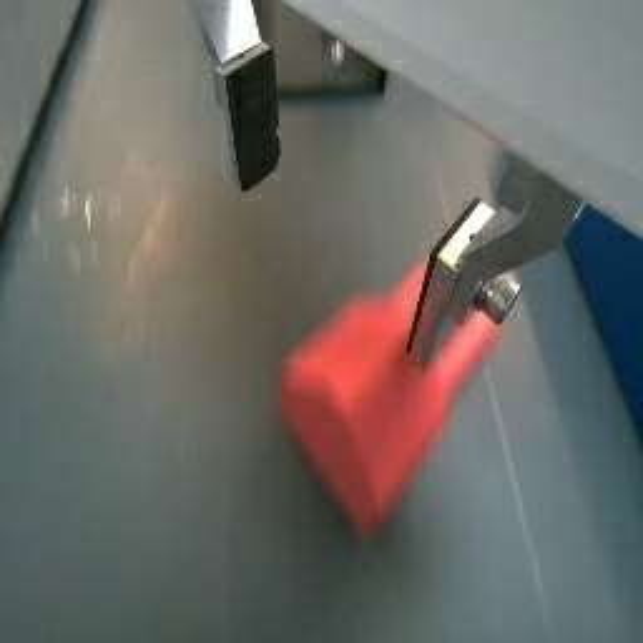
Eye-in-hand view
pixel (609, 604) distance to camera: 14.8 centimetres
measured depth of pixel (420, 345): 13.0 centimetres
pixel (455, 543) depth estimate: 15.5 centimetres
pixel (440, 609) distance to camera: 14.6 centimetres
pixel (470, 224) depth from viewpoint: 10.5 centimetres
